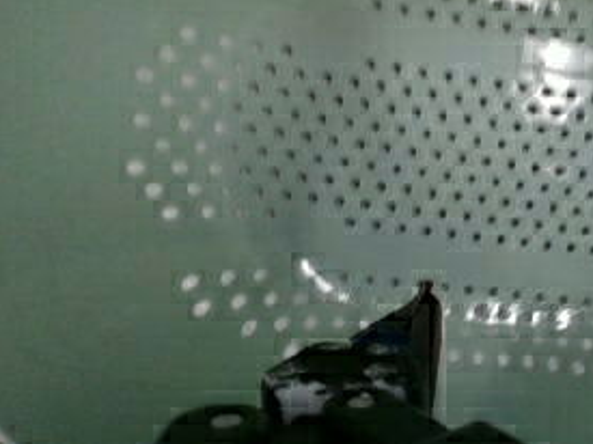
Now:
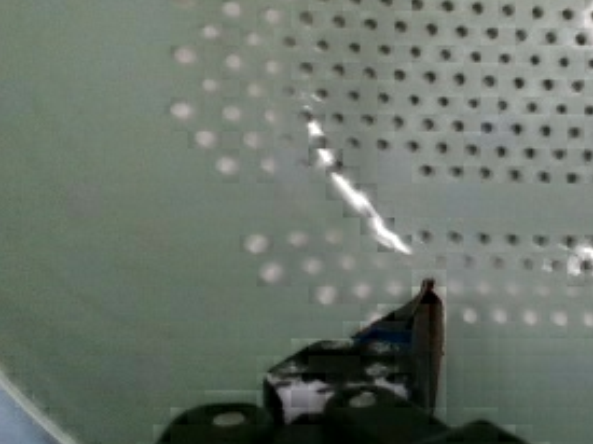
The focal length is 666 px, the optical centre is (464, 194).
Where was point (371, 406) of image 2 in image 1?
on the gripper
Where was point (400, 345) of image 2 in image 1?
on the gripper
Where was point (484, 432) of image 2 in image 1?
on the gripper
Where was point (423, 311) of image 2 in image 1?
on the gripper
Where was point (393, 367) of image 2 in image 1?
on the gripper
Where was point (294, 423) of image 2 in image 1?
on the gripper
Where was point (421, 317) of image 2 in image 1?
on the gripper
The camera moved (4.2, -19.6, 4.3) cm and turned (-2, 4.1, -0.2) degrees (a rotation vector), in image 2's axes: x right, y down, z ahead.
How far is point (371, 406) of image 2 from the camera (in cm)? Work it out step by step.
In image 1: it moves with the camera, so can't triangulate
Depth by eye ≈ 10.1 cm
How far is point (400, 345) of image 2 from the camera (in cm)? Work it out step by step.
In image 1: it moves with the camera, so can't triangulate
Depth by eye ≈ 12.4 cm
